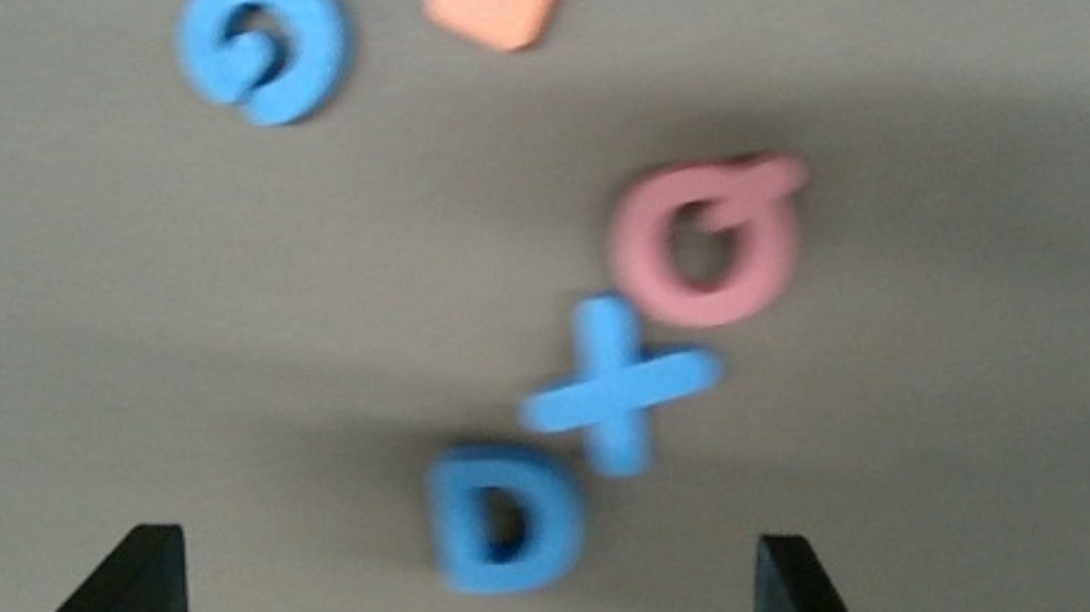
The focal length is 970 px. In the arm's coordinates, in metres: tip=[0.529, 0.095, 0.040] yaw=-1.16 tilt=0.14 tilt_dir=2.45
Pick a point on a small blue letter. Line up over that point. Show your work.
Small blue letter: pixel (483, 565)
Spot straight below the gripper: (506, 482)
Gap right in the image ≈ -0.005 m
Gap up in the image ≈ -0.020 m
Image right, in the arm's axes = (cos(yaw), sin(yaw)) = (cos(-1.16), sin(-1.16)) = (0.399, -0.917)
Image up, in the arm's axes = (-sin(yaw), cos(yaw)) = (0.917, 0.399)
Move = gap right × image right + gap up × image up = -0.005 × (0.399, -0.917) + (-0.020) × (0.917, 0.399) = (-0.020, -0.003) m
Goal = tip + move = (0.529, 0.095) + (-0.020, -0.003) = (0.509, 0.092) m
Length of the move = √((-0.020)² + (-0.003)²) = 0.02022 m
Lined up before the move (within 0.02 m)? 0.02022 ≥ 0.02, so no
